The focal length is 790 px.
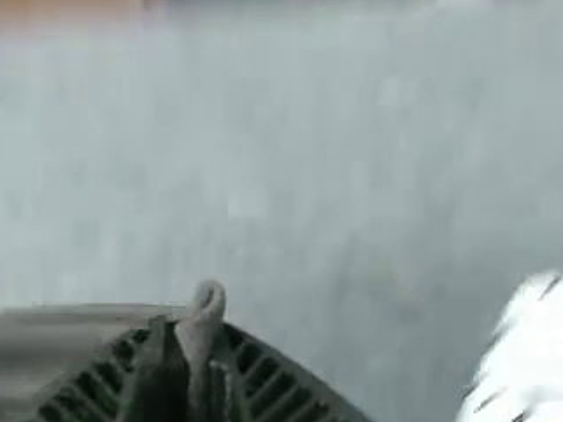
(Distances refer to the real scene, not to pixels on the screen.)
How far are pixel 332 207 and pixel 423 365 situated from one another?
82 millimetres

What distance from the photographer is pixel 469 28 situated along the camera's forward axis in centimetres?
40.3

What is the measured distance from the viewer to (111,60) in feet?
1.36

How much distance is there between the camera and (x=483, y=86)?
0.39 m

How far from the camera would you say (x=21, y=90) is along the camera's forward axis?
0.41m

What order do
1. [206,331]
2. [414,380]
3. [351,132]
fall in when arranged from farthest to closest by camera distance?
[351,132] > [414,380] > [206,331]

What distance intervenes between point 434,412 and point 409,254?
0.07 m

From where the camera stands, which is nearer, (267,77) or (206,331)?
(206,331)

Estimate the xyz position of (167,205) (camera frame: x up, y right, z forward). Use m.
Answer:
(0.002, -0.053, 0.368)

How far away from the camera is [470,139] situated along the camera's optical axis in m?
0.37

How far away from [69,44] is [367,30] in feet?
0.51

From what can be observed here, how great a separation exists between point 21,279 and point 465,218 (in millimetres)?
200

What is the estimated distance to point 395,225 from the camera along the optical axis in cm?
35.5

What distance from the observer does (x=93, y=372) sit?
0.12 metres

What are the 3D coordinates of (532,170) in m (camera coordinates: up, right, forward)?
(0.018, 0.112, 0.362)

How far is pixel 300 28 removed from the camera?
1.355ft

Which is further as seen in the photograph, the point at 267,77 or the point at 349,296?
the point at 267,77

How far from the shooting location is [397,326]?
33.2cm

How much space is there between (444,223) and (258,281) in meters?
0.09

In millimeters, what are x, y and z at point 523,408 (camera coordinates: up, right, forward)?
(-66, 80, 266)

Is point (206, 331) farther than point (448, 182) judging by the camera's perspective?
No

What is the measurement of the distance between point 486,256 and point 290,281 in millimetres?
84

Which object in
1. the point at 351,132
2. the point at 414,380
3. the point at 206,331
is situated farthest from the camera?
the point at 351,132
